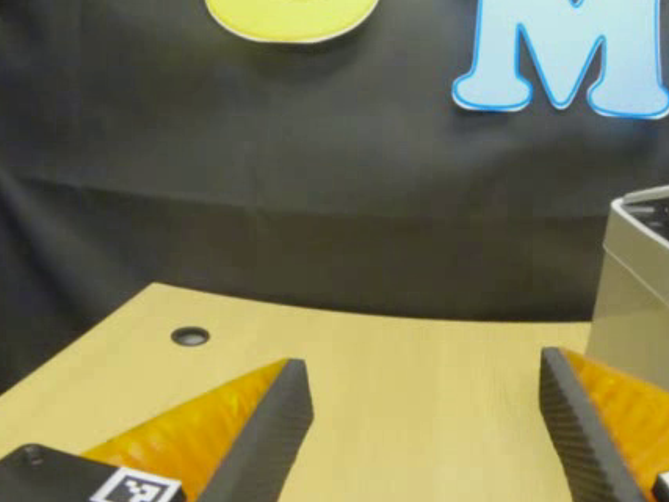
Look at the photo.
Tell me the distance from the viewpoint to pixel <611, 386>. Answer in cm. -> 12 centimetres
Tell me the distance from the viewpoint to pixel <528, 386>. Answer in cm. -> 61 centimetres
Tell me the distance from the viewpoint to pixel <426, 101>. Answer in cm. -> 69 centimetres
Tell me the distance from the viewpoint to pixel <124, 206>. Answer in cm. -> 82 centimetres
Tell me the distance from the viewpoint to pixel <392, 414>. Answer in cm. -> 58 centimetres
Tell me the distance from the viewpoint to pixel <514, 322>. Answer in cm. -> 82 centimetres
